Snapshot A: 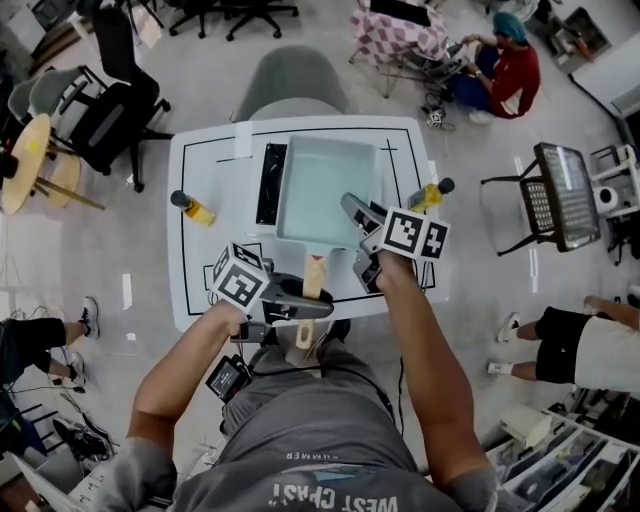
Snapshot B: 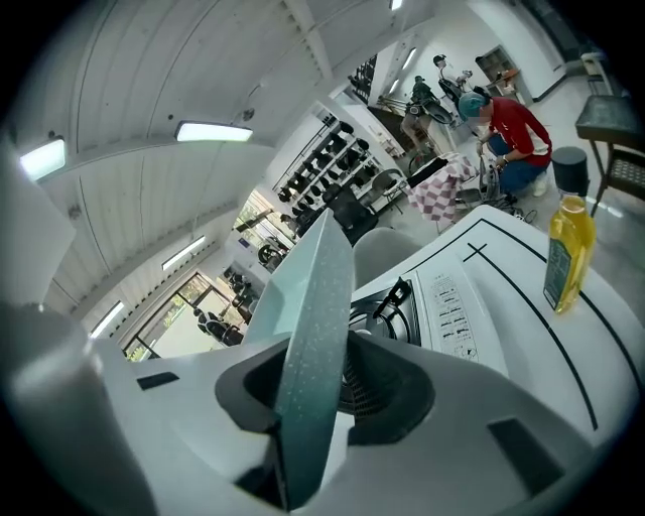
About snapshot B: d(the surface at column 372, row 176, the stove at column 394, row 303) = 3.03 m
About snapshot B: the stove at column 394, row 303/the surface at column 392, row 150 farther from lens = the surface at column 392, row 150
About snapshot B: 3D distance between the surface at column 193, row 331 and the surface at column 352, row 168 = 5.86 m
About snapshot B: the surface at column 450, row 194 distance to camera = 0.85 m
